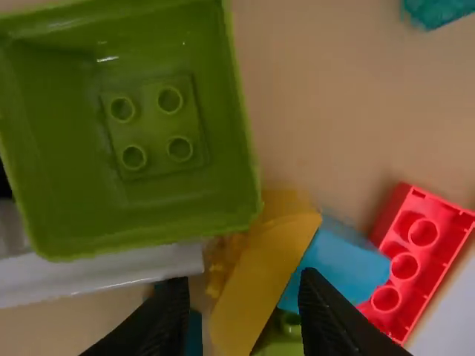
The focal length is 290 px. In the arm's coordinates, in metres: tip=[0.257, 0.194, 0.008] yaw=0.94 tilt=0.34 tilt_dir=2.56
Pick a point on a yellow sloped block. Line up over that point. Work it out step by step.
Yellow sloped block: pixel (256, 285)
Going straight down, the gripper lands at: (245, 279)
Gap right in the picture ≈ 0.005 m
Gap up in the picture ≈ -0.003 m
Picture right, in the arm's axes = (cos(yaw), sin(yaw)) = (cos(0.94), sin(0.94)) = (0.590, 0.808)
Picture up, in the arm's axes = (-sin(yaw), cos(yaw)) = (-0.808, 0.590)
Move = gap right × picture right + gap up × picture up = 0.005 × (0.590, 0.808) + (-0.003) × (-0.808, 0.590) = (0.005, 0.002) m
Target = tip + move = (0.257, 0.194) + (0.005, 0.002) = (0.262, 0.196) m
Length of the move = √(0.005² + 0.002²) = 0.005 m
Already lined up (within 0.02 m)? 0.005 < 0.02, so yes
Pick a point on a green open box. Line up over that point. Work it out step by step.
Green open box: pixel (133, 149)
Going straight down, the gripper lands at: (245, 279)
Gap right in the picture ≈ -0.042 m
Gap up in the picture ≈ 0.045 m
Picture right, in the arm's axes = (cos(yaw), sin(yaw)) = (cos(0.94), sin(0.94)) = (0.590, 0.808)
Picture up, in the arm's axes = (-sin(yaw), cos(yaw)) = (-0.808, 0.590)
Move = gap right × picture right + gap up × picture up = -0.042 × (0.590, 0.808) + 0.045 × (-0.808, 0.590) = (-0.061, -0.007) m
Target = tip + move = (0.257, 0.194) + (-0.061, -0.007) = (0.196, 0.187) m
Length of the move = √((-0.061)² + (-0.007)²) = 0.061 m
Already lined up (within 0.02 m)? 0.061 ≥ 0.02, so no
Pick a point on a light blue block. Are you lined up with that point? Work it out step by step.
Light blue block: pixel (341, 259)
Going straight down, the gripper lands at: (245, 279)
Gap right in the picture ≈ 0.033 m
Gap up in the picture ≈ 0.007 m
Picture right, in the arm's axes = (cos(yaw), sin(yaw)) = (cos(0.94), sin(0.94)) = (0.590, 0.808)
Picture up, in the arm's axes = (-sin(yaw), cos(yaw)) = (-0.808, 0.590)
Move = gap right × picture right + gap up × picture up = 0.033 × (0.590, 0.808) + 0.007 × (-0.808, 0.590) = (0.014, 0.031) m
Target = tip + move = (0.257, 0.194) + (0.014, 0.031) = (0.271, 0.225) m
Length of the move = √(0.014² + 0.031²) = 0.034 m
Lined up (within 0.02 m)? 0.034 ≥ 0.02, so no
